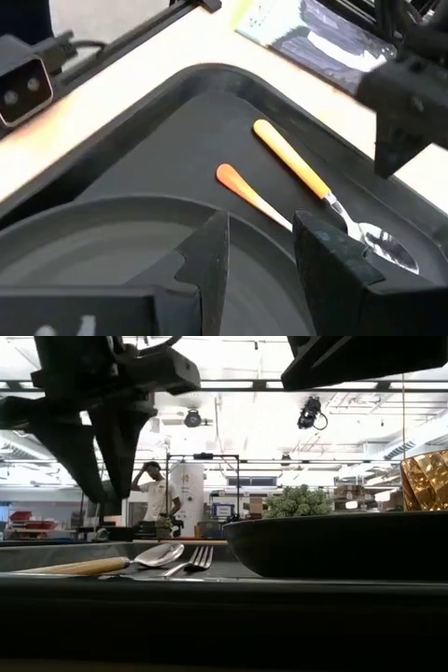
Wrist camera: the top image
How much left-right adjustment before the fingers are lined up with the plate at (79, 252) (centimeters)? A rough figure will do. Around 11 centimeters left.
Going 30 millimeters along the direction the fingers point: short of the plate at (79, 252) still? yes
